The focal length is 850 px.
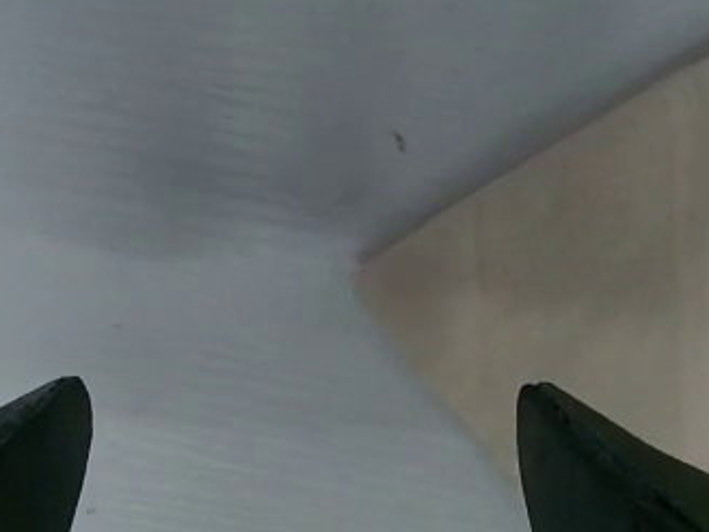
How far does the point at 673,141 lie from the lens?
15.2 cm

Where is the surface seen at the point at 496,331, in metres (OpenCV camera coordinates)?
(0.029, 0.014, 0.175)

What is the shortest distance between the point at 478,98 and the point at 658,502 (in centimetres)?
8.3

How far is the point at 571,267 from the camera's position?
167 mm

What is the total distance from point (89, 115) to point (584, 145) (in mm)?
90

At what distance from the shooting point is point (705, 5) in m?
0.141

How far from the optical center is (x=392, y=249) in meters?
0.167

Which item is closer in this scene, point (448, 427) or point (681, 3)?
point (681, 3)

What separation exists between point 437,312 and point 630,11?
2.63 inches

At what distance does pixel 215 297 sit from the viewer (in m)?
0.176

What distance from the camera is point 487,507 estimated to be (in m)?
0.202

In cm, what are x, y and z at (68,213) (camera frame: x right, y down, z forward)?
(-5.7, -1.0, 16.7)

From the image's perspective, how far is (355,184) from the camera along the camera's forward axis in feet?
0.527

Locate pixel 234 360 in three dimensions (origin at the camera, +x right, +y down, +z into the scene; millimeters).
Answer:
(-26, 20, 183)

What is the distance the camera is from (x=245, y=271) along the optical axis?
0.172 meters

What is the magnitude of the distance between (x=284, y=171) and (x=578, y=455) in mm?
77

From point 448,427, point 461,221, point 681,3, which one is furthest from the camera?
point 448,427

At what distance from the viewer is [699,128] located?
15.1 cm

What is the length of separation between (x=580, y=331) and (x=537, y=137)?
44 mm

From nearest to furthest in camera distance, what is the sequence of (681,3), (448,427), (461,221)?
(681,3), (461,221), (448,427)

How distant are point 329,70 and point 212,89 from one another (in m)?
0.021

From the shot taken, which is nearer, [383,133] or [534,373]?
[383,133]

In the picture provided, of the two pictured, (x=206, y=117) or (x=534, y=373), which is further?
(x=534, y=373)
